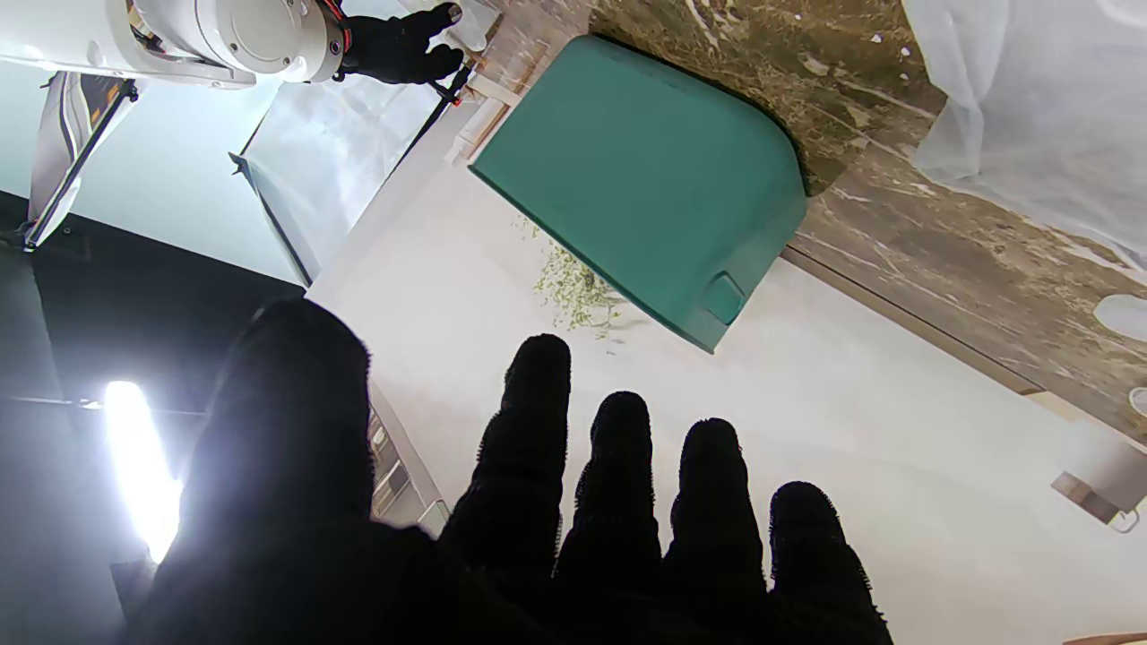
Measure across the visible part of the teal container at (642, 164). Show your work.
Real size ~ 14.0 cm
Edges: (587, 264), (716, 88)
Size in the image = sqrt((716 - 587)**2 + (264 - 88)**2) = 218 px
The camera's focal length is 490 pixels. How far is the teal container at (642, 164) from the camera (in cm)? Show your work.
Distance = focal length * real size / size in the image = 490 * 14.0 / 218 = 31.5 cm
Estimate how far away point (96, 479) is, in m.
2.382
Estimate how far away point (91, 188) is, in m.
2.761
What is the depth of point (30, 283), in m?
2.725
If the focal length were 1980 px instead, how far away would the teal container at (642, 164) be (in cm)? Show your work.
Distance = focal length * real size / size in the image = 1980 * 14.0 / 218 = 127.2 cm
